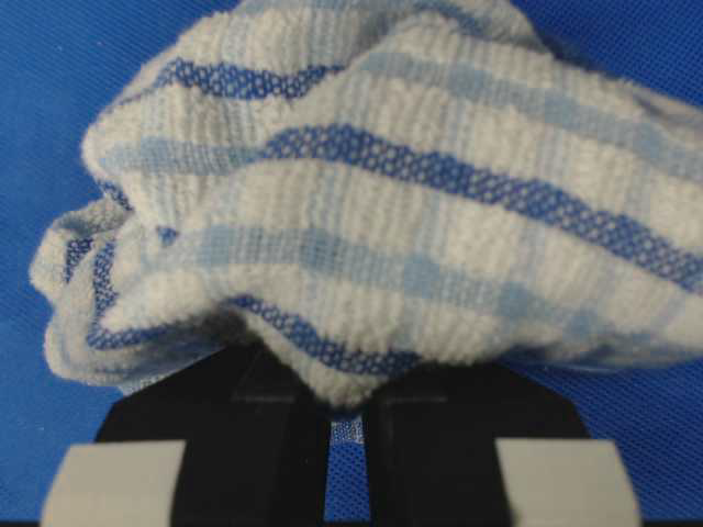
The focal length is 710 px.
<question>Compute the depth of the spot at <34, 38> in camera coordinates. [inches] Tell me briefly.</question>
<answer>The camera is separated from the spot at <34, 38> by 7.1 in.</answer>
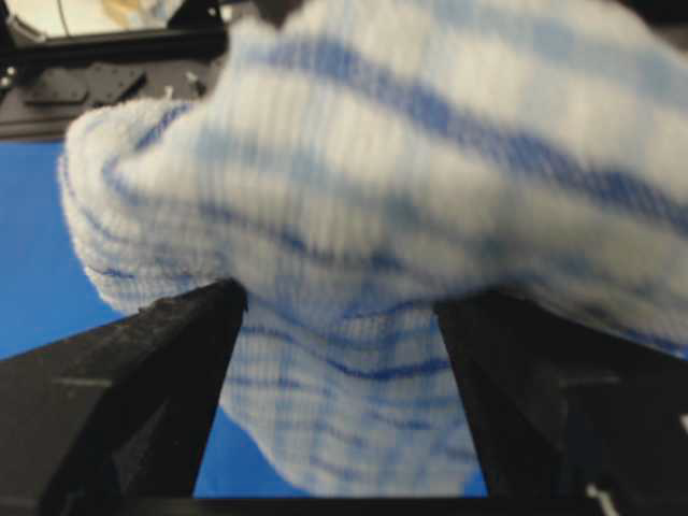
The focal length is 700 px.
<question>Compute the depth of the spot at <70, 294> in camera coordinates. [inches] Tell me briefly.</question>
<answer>The camera is separated from the spot at <70, 294> by 20.1 in.</answer>
